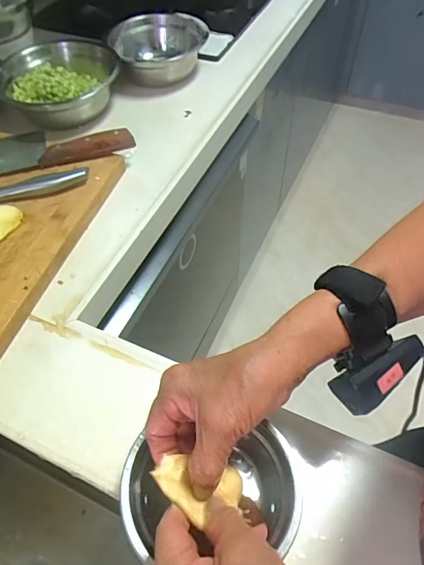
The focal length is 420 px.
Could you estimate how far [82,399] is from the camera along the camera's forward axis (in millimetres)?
397

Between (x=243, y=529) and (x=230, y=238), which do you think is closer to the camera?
(x=243, y=529)

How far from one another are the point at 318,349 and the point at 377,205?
1.573 metres

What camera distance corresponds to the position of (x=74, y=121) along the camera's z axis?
654 mm

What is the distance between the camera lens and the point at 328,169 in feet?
5.584

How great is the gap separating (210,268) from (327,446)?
1147 millimetres

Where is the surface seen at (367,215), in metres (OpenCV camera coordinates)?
(0.608, -0.260, 1.661)

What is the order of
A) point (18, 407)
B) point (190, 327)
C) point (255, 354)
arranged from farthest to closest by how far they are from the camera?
1. point (190, 327)
2. point (18, 407)
3. point (255, 354)

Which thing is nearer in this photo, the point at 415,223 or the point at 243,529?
the point at 243,529

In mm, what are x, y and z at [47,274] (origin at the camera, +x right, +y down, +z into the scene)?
(-187, -9, 466)

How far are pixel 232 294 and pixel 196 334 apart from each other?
22.6cm

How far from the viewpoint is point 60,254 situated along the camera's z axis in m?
0.484

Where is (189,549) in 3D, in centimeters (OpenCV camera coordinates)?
(-1.2, 14.7, 22.4)

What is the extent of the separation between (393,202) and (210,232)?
776 millimetres

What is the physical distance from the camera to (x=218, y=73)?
787mm

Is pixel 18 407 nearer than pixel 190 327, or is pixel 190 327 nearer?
pixel 18 407

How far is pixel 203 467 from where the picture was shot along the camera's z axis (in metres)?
0.255

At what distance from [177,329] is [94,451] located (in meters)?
1.014

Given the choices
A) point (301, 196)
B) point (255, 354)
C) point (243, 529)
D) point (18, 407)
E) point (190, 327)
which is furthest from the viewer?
point (301, 196)

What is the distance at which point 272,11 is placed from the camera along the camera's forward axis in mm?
907

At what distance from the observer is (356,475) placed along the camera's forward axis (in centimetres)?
35.1

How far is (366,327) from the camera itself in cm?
28.3

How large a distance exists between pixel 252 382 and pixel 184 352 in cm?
112.0
